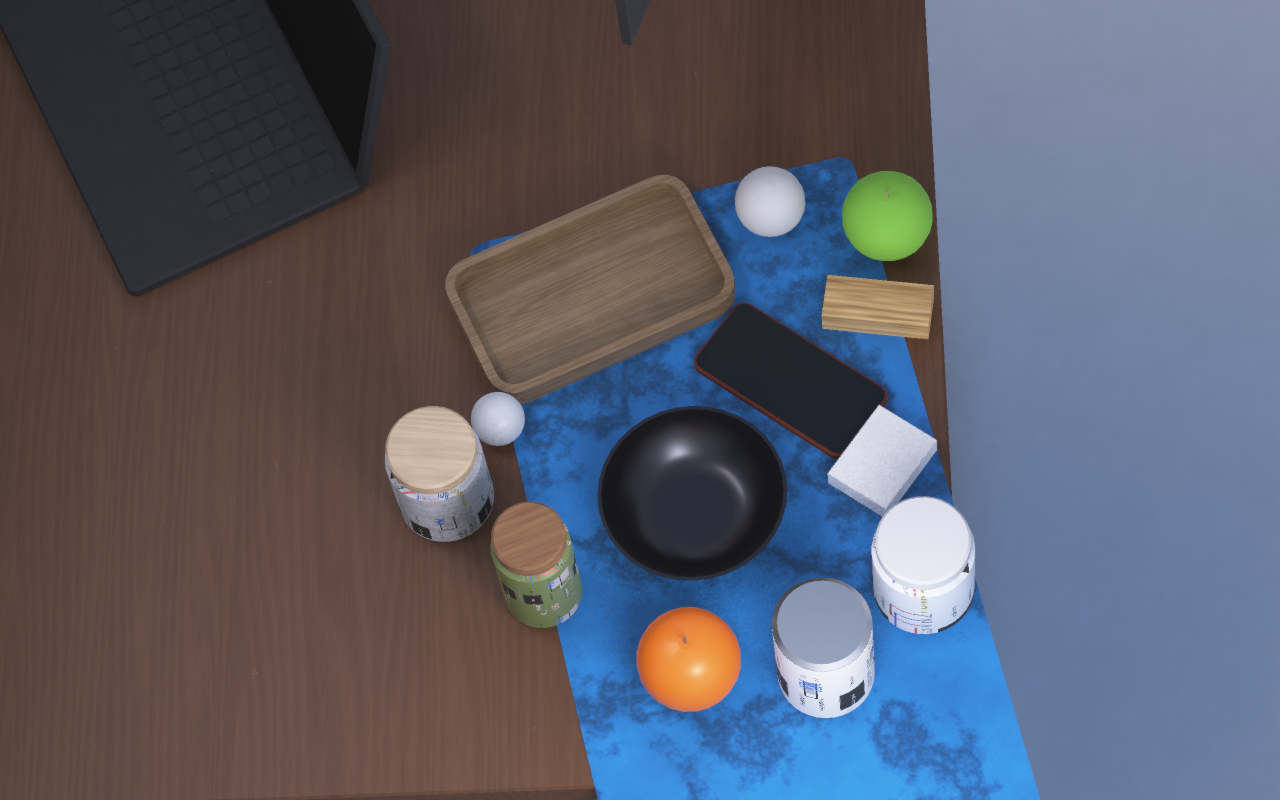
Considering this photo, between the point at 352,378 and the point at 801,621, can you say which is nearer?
the point at 801,621

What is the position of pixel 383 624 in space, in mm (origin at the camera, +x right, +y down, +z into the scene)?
(-199, 175, 2749)

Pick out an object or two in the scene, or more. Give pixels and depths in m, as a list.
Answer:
- box (882, 461): 2.750 m
- block (877, 307): 2.804 m

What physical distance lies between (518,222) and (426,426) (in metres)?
0.258

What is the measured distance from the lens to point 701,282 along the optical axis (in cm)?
284.8

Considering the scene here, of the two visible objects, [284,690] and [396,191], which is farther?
[396,191]

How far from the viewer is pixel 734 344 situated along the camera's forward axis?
2.816 meters

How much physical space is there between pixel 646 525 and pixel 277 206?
1.378 ft

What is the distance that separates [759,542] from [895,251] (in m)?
0.266

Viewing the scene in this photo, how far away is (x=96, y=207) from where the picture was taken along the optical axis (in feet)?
9.551

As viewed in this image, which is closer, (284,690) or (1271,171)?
(284,690)

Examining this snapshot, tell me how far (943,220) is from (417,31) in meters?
0.883

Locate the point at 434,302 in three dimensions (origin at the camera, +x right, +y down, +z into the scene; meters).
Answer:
(-0.166, -0.079, 2.864)

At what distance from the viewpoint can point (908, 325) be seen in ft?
9.175

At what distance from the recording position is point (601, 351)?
2.807 metres

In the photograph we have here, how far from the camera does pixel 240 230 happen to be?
9.487ft

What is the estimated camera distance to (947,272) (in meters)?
3.662

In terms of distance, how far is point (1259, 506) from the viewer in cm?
352.6
